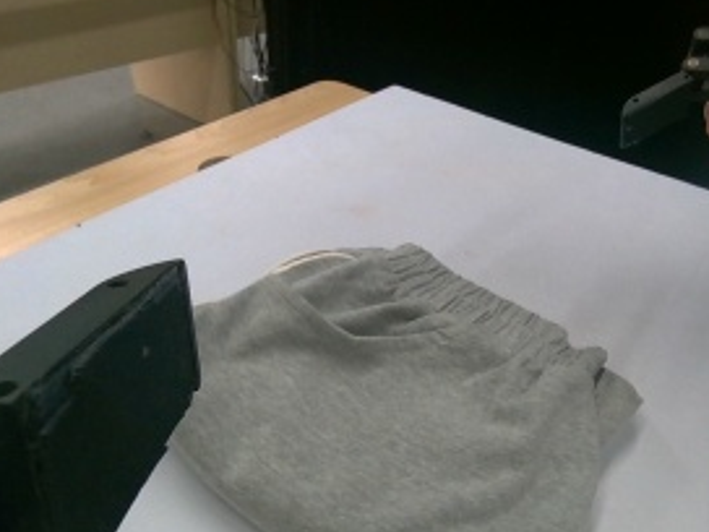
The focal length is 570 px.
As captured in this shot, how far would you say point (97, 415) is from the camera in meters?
0.07

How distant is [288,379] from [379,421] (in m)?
0.05

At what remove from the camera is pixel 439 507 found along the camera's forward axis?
230 millimetres

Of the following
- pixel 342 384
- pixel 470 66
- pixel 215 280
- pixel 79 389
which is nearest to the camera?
pixel 79 389

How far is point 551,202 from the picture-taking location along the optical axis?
479 millimetres

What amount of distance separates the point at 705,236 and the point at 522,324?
0.24 meters

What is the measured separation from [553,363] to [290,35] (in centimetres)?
144.2

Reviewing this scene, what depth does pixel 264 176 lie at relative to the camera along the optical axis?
49.5 cm

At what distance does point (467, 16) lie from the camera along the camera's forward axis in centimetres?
114.2

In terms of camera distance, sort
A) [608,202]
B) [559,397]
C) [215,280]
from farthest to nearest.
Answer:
[608,202]
[215,280]
[559,397]

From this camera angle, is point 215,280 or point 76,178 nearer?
point 215,280

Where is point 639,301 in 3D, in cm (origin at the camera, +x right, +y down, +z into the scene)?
(20.0, 2.5, 37.7)

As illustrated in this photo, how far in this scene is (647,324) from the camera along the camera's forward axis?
35.7cm

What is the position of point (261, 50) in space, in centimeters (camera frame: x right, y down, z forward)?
(-30.7, -73.1, 197.1)

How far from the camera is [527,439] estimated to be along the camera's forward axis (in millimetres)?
246

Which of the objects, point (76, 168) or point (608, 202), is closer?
point (608, 202)

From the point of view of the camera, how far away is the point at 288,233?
430mm

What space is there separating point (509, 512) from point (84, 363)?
210mm

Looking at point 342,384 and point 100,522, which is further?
point 342,384

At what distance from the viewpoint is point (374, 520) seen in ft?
0.73

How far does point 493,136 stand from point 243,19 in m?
1.53

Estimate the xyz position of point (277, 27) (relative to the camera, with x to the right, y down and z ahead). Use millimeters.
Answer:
(-199, -634, 1536)

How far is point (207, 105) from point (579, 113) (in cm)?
148.8
